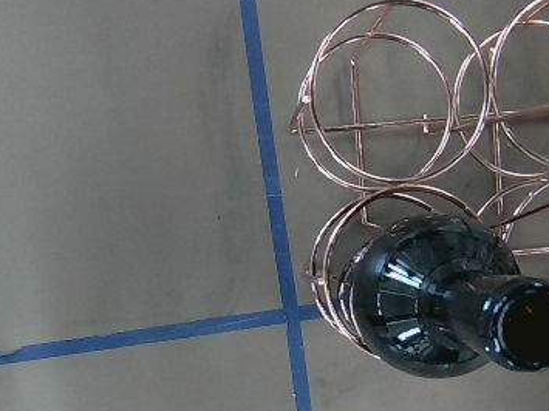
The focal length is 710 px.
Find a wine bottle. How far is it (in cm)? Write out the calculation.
Pixel: (435, 294)
Endpoints: (404, 370), (508, 247)
Size in pixels = √((508 - 404)² + (370 - 247)²) = 161 px
Real size ≈ 6.7 cm
Depth = focal length × real size / size in pixels = 710 × 6.7 / 161 = 29.5 cm
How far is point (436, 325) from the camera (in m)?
0.269
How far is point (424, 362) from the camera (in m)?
0.299
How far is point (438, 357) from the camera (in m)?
0.296
